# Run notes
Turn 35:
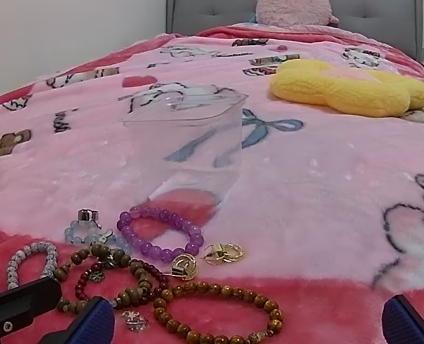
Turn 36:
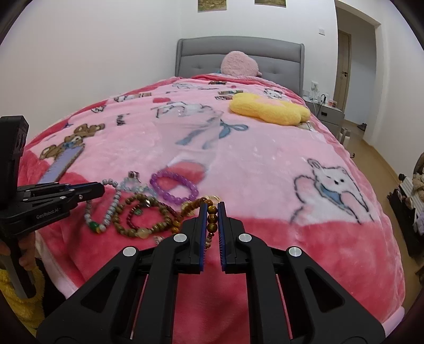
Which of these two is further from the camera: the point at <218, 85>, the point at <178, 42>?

Of the two, the point at <218, 85> and the point at <178, 42>, the farther is the point at <178, 42>.

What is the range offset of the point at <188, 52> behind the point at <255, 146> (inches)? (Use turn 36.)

The camera's distance to the point at <188, 52> is greater than its distance to the point at <255, 146> by 53.9in.

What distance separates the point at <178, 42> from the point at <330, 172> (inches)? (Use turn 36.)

Between the point at <178, 42> and the point at <330, 172>, the distance is 89.4in.

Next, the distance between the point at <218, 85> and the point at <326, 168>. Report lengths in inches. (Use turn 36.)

The distance separating the point at <218, 85> and the point at <326, 168> is roughly 48.7in.

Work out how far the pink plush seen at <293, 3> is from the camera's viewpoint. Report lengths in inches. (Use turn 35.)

The pink plush seen at <293, 3> lies at roughly 62.1in from the camera.

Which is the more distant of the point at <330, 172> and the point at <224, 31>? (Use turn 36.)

Given the point at <330, 172> and the point at <224, 31>, the farther one from the lens is the point at <224, 31>.

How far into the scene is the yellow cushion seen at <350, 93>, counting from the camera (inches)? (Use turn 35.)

The depth of the yellow cushion seen at <350, 93> is 19.5in.

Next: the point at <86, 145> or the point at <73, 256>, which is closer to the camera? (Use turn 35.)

Comparing how far the point at <86, 145> and the point at <73, 256> are from the camera, the nearer is the point at <73, 256>.

